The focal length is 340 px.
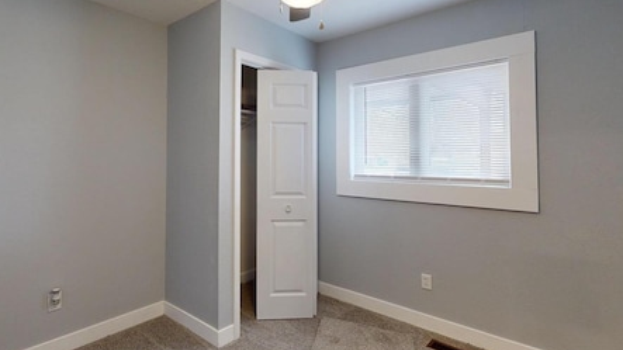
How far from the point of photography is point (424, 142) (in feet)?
9.17

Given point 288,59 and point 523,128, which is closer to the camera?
point 523,128

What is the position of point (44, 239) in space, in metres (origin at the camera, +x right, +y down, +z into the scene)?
(-1.77, 0.42, 2.08)

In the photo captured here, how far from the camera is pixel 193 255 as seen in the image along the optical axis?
2552 mm

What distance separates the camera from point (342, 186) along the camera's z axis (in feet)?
10.4

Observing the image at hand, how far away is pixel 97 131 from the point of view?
230 centimetres

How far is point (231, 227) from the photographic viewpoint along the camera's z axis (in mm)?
2462

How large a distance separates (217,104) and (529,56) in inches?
82.6

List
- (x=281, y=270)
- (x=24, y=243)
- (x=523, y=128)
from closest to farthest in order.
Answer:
(x=24, y=243)
(x=523, y=128)
(x=281, y=270)

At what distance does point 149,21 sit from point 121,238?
176cm

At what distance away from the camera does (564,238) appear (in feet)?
7.47

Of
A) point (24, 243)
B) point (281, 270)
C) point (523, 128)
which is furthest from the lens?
point (281, 270)

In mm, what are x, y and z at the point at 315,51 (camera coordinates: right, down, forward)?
(23, -1233, 3267)

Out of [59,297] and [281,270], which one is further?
[281,270]

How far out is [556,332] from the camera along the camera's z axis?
2333 mm

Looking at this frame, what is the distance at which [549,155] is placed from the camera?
7.55ft

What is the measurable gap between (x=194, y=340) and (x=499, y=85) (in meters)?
2.82

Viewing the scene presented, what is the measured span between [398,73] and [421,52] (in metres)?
0.23

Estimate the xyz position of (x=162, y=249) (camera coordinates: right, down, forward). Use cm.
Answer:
(-127, 62, 278)

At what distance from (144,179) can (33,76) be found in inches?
40.7

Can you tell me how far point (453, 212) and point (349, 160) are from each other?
94 cm

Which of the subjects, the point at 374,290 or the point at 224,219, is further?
the point at 374,290

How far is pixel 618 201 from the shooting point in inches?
83.7
